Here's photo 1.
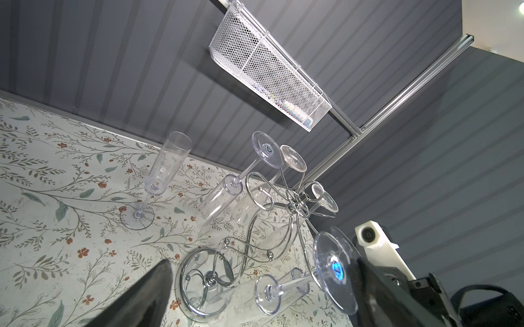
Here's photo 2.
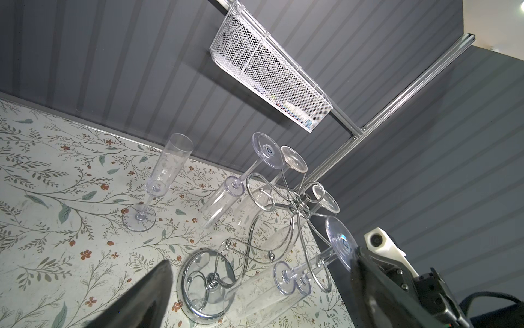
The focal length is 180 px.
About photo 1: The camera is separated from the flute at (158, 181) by 372 mm.
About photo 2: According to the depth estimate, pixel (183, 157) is 344 mm from the camera.
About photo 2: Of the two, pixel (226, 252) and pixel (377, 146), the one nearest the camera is pixel (226, 252).
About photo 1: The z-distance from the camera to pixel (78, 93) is 494 mm.
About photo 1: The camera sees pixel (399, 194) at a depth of 746 mm.
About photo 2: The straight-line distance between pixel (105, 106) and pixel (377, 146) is 1051 mm.
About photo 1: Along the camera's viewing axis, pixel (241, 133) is 735 mm out.
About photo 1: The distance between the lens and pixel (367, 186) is 842 mm.
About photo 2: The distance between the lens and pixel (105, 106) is 533 mm.
